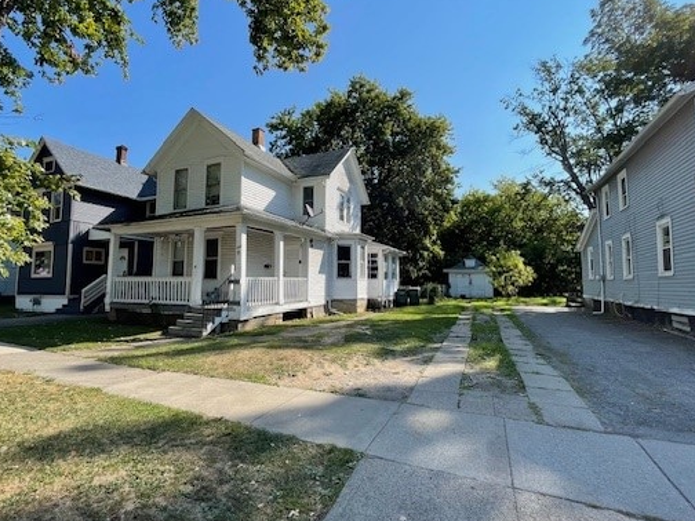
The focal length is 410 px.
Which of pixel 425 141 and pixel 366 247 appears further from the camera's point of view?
pixel 425 141

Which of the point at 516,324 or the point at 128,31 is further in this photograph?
the point at 516,324

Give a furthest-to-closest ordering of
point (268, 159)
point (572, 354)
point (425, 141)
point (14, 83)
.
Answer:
1. point (425, 141)
2. point (268, 159)
3. point (14, 83)
4. point (572, 354)

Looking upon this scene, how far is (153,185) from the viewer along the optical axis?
23.0 metres

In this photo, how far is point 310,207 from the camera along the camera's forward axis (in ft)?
60.6

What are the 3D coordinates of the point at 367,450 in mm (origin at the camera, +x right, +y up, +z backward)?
(172, -1679, -3692)

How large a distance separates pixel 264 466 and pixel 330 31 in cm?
1196

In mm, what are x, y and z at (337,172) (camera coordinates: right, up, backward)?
(-508, 4119, -19300)

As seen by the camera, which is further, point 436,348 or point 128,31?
point 128,31

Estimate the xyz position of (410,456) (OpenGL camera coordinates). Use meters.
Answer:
(0.53, -1.67, -3.56)

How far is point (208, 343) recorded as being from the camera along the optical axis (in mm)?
9488

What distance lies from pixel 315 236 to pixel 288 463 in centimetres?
1334

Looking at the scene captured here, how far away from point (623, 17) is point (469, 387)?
1041 inches

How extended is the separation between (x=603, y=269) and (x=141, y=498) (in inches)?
820

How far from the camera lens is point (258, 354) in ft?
25.7

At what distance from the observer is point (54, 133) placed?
20.4m

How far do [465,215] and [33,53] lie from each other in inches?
1447

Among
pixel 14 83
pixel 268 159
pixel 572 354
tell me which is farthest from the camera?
pixel 268 159

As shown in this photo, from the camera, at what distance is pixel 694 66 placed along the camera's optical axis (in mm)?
20148

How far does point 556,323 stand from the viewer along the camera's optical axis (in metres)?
14.7

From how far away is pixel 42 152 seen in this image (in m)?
19.7

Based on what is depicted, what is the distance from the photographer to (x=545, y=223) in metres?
40.3

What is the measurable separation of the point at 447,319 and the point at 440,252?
1808 cm
